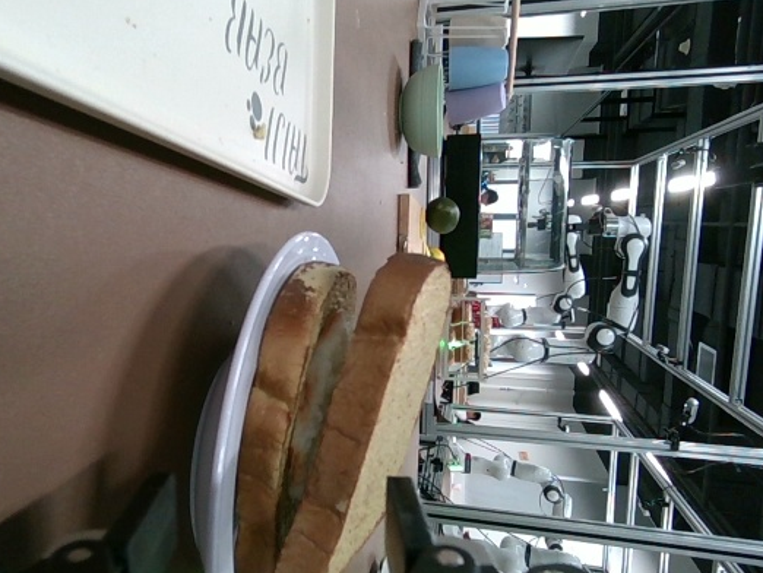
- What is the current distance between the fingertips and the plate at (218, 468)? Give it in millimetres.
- 25mm
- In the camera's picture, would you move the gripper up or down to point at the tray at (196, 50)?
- Up
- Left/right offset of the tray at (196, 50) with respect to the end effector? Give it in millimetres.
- 36mm left
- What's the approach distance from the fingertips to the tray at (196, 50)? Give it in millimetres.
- 66mm
